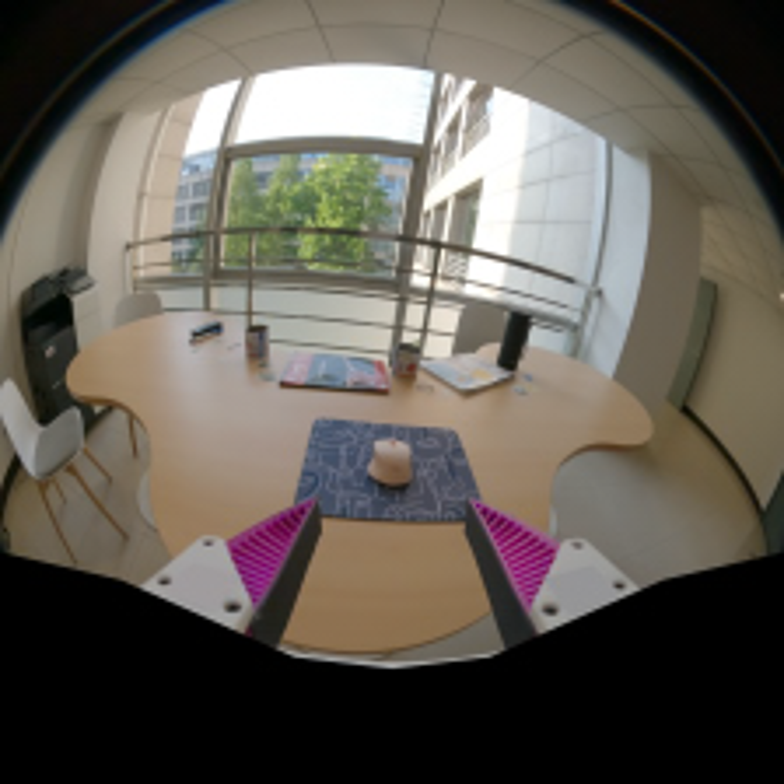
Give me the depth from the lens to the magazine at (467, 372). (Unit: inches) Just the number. 37.1
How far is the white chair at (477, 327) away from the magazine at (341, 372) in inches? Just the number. 46.1
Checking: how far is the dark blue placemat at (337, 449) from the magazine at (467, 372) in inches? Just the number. 21.4
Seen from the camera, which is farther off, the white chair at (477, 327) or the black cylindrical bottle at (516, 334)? white chair
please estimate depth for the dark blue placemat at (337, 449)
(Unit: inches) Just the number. 21.5
